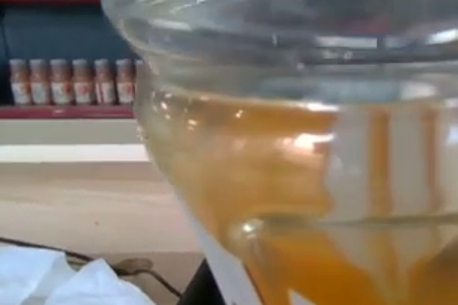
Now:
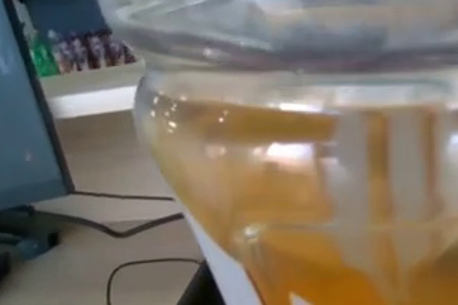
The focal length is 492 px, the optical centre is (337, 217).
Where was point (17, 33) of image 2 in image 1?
out of view
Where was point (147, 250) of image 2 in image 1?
out of view
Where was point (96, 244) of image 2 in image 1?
out of view
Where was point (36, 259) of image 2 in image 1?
out of view
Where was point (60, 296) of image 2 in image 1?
out of view
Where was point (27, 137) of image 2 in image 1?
out of view
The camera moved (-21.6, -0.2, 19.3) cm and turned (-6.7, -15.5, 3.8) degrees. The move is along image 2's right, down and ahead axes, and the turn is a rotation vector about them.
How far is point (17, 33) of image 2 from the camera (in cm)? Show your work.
Match in image 1: out of view, so can't triangulate
Depth by eye ~ 35.4 cm
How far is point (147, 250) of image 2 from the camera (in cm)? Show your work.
Match in image 1: out of view, so can't triangulate
Depth by eye ~ 48.9 cm
